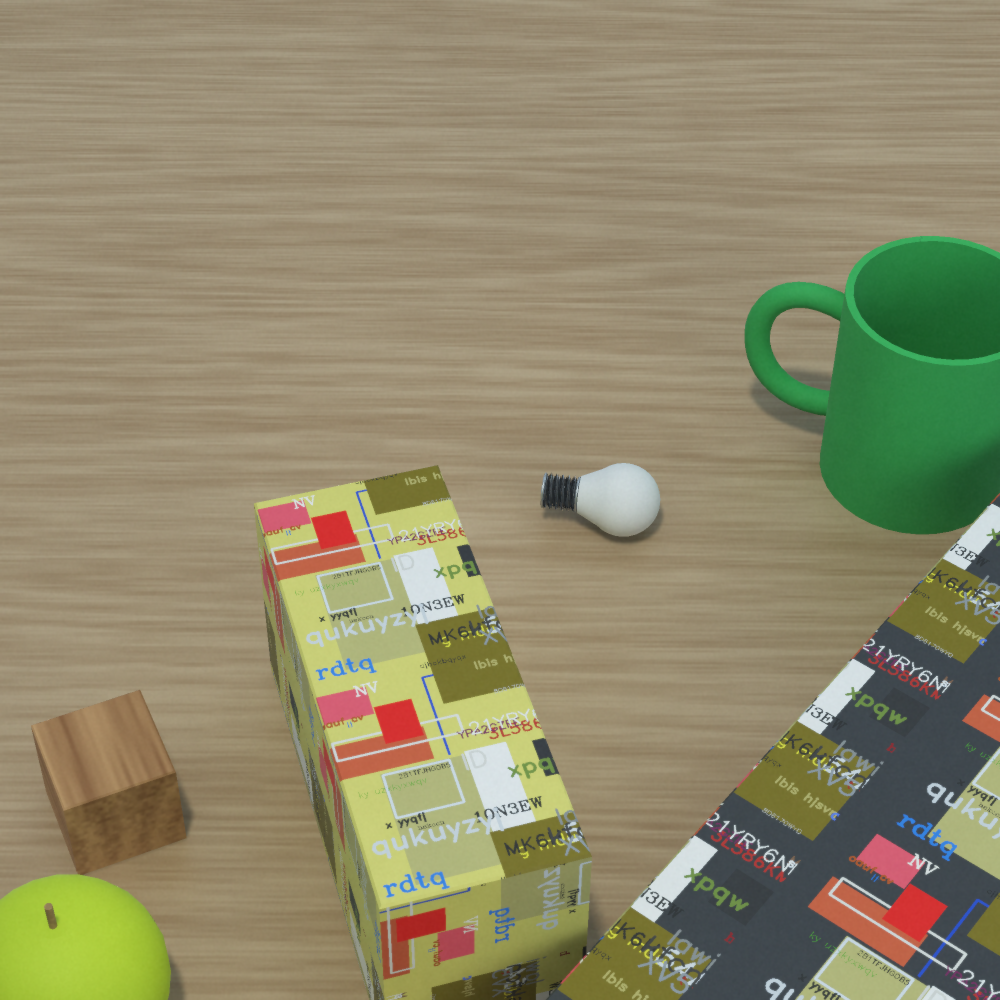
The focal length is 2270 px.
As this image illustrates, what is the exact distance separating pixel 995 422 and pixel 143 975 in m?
0.37

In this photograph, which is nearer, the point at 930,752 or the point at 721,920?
the point at 721,920

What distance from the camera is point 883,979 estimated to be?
668 millimetres

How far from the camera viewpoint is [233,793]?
0.78 meters

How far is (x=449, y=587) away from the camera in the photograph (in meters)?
0.73

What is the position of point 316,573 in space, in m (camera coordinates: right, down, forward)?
(-0.059, 0.024, 0.731)

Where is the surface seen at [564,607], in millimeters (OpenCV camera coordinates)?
(24, 40, 837)

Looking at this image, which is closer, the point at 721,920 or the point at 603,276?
the point at 721,920

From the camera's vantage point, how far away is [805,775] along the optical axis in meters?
0.72

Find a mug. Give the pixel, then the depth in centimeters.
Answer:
(895,400), 82.0 centimeters

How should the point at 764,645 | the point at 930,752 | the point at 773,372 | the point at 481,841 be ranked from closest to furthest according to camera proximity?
the point at 481,841
the point at 930,752
the point at 764,645
the point at 773,372

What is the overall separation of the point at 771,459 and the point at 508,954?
279 mm

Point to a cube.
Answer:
(109, 782)

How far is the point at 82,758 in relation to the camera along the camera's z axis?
0.74 metres

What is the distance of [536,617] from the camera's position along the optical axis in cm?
83.4

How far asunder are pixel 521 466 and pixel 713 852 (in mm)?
231

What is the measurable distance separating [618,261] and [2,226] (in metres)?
0.27

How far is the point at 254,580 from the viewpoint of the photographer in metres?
0.84

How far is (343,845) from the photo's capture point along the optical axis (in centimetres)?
70.1
